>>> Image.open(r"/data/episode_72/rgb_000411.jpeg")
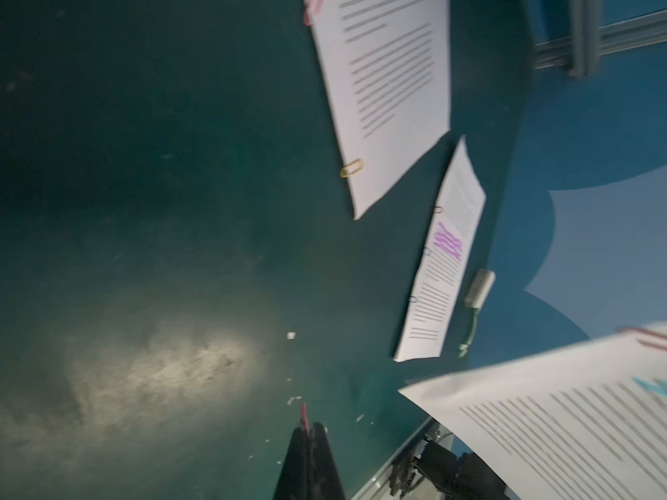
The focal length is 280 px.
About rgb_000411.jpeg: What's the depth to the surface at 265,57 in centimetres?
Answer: 16.9 centimetres
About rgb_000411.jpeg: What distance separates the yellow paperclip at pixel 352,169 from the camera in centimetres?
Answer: 24.6 centimetres
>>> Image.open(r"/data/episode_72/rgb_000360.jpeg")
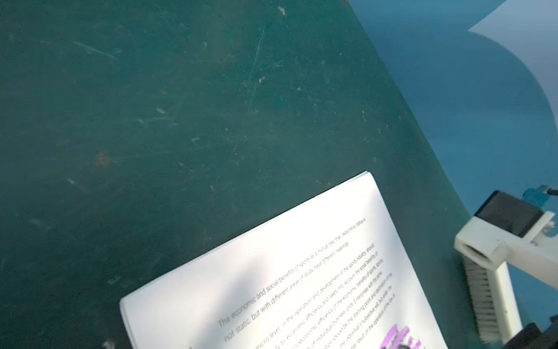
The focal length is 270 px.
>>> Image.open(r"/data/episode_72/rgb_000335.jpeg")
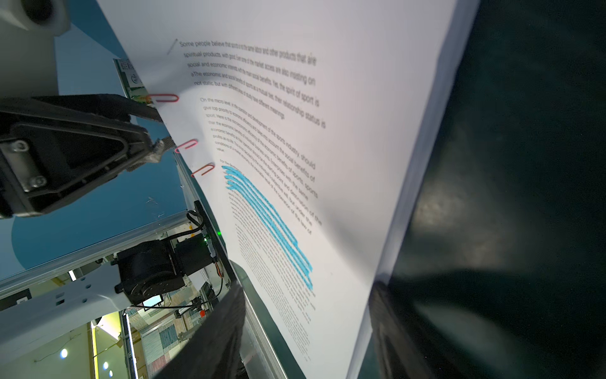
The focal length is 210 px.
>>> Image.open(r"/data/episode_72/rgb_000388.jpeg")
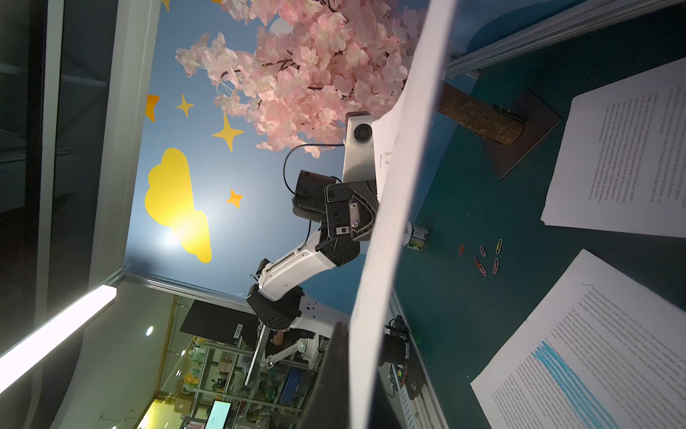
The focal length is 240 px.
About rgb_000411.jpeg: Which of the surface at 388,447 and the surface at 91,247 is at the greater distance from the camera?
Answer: the surface at 388,447
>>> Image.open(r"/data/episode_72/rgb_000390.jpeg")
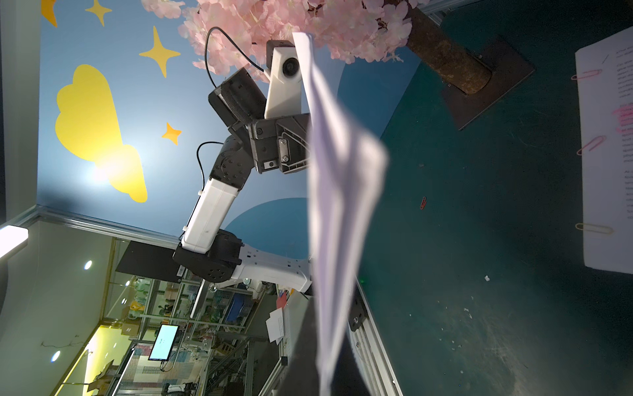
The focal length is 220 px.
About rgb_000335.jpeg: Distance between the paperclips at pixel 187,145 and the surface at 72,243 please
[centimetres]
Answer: 73.0 centimetres
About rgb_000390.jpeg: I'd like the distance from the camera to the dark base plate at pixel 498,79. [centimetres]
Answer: 43.6 centimetres
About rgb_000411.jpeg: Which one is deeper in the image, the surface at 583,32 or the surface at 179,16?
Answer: the surface at 583,32
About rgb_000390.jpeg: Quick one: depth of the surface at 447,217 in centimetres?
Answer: 45.3 centimetres
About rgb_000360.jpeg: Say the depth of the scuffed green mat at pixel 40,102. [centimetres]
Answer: 10.2 centimetres
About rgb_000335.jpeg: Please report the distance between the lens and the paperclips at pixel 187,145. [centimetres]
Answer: 18.3 centimetres
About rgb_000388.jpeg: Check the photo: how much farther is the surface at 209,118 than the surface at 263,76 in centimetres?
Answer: 38.1 centimetres
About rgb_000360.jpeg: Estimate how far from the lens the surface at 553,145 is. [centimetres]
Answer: 33.1 centimetres
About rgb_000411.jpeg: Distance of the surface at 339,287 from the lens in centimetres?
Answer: 26.3 centimetres
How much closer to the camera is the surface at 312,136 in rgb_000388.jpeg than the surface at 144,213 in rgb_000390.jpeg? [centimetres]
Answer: 30.7 centimetres
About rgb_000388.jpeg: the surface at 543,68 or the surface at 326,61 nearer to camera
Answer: the surface at 326,61
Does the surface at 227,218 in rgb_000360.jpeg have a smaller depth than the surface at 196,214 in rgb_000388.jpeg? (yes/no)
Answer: yes
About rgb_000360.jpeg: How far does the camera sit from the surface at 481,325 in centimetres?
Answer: 27.2 centimetres
